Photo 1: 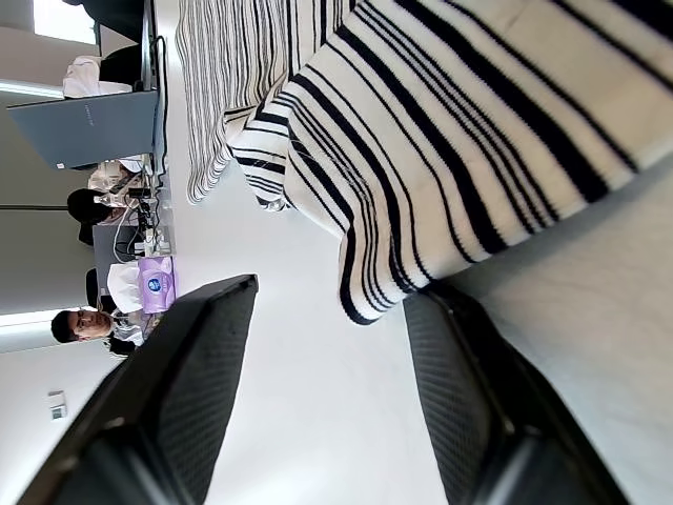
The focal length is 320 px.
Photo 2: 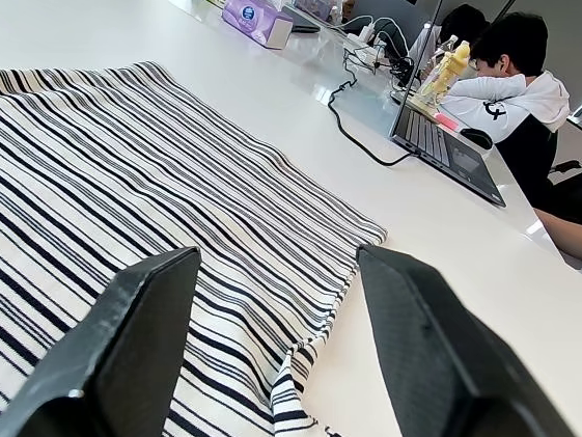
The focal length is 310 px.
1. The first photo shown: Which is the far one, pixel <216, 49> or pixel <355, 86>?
pixel <216, 49>
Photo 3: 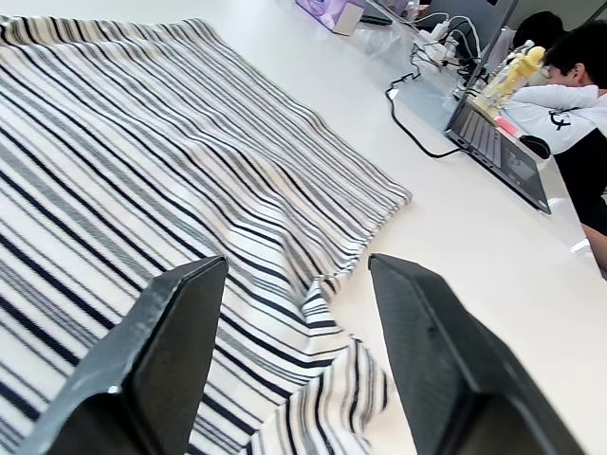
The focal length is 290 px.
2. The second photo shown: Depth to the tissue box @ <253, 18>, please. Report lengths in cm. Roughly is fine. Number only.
68
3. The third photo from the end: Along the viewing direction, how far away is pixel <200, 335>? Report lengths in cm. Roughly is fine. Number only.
6
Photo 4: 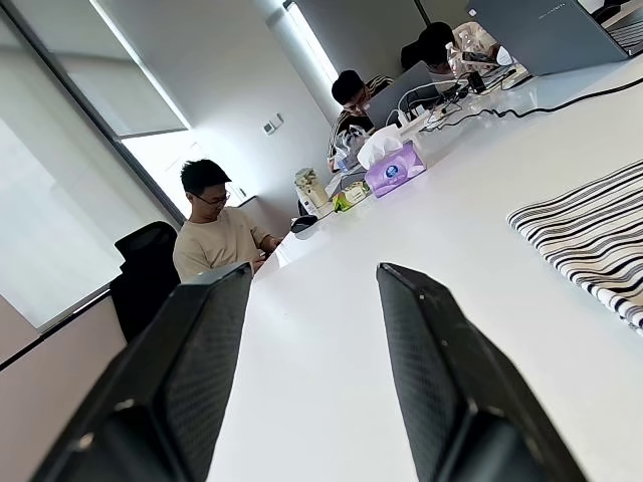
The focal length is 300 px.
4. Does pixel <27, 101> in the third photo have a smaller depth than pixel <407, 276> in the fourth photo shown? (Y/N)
N.
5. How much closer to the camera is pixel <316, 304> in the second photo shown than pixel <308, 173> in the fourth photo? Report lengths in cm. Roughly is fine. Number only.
94
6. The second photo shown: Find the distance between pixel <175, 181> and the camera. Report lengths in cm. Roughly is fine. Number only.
24
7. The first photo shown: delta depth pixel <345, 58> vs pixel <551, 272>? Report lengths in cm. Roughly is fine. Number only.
3
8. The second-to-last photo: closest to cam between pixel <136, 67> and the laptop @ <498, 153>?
pixel <136, 67>
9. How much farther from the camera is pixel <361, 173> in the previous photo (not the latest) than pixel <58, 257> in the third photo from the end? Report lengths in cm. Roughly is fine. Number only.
16
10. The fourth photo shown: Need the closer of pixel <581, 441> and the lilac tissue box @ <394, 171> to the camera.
pixel <581, 441>
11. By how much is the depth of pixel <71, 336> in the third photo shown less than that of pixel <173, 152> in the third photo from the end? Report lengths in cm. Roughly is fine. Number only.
15
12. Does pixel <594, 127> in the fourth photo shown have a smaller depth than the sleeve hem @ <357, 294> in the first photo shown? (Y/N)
N.
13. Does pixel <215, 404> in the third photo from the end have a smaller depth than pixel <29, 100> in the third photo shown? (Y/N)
Y.
